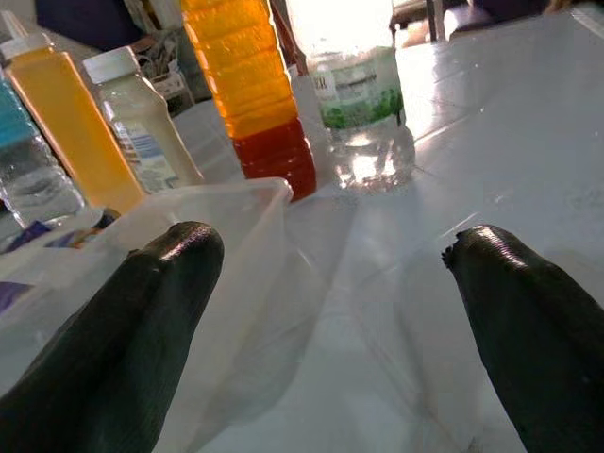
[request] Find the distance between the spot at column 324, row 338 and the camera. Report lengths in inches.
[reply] 7in
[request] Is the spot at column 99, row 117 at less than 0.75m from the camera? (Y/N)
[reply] Y
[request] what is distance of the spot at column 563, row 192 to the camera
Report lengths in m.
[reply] 0.22m
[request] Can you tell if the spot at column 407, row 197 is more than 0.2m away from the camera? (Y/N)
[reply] Y
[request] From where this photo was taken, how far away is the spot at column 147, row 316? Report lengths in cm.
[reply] 6cm
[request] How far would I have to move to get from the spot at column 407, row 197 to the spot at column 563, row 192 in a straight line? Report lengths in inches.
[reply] 4in
